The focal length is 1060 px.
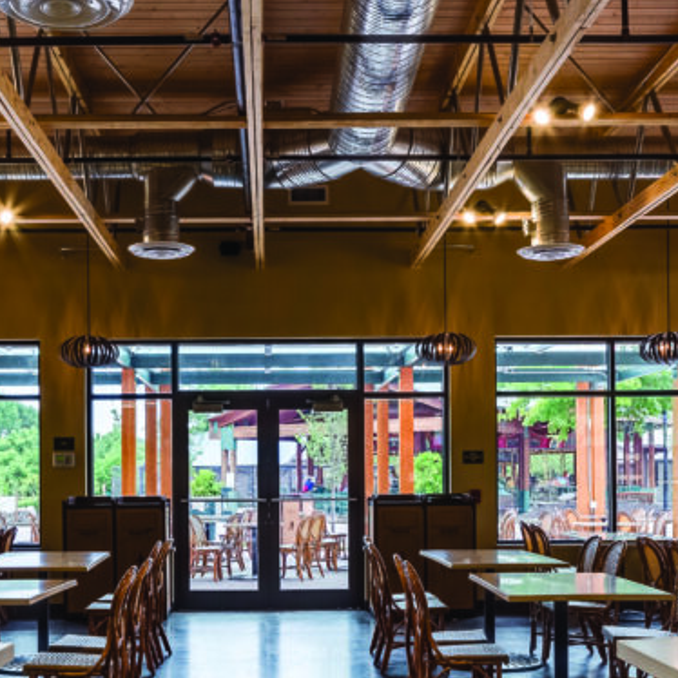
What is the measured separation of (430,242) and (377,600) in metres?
3.40

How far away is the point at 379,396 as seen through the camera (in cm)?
1162

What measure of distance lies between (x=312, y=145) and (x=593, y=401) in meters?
4.91

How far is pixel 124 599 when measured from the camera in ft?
18.7

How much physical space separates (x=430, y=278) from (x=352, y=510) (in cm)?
266

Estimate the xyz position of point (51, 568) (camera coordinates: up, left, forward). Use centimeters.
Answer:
(-168, 210, 755)

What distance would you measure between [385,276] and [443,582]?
10.8ft

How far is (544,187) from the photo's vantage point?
8.88m

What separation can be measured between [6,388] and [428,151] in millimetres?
5416

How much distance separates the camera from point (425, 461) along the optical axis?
456 inches

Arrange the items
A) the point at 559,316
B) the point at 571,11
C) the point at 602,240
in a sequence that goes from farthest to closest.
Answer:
1. the point at 559,316
2. the point at 602,240
3. the point at 571,11

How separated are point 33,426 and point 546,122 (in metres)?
6.75

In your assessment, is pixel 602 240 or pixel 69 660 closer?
pixel 69 660

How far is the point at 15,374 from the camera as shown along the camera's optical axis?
11.3 meters

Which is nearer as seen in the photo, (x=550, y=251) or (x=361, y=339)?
(x=550, y=251)

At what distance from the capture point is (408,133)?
8.63 metres

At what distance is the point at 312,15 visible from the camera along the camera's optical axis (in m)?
7.48

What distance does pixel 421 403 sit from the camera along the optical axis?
38.1ft

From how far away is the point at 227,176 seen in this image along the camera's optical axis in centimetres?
912

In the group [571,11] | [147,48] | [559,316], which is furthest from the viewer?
[559,316]

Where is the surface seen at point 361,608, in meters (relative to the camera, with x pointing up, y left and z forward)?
(-2.88, -0.24, 11.24)

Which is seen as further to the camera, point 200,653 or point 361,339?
point 361,339

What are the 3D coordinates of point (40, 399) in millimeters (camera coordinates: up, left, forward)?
(-653, 3207, 11164)
